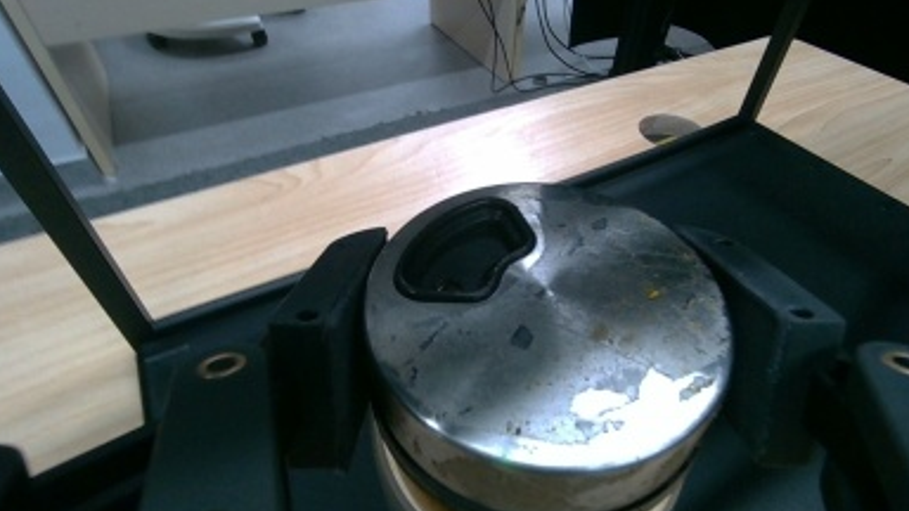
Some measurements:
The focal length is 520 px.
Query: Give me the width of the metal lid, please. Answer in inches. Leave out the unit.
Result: 2.1
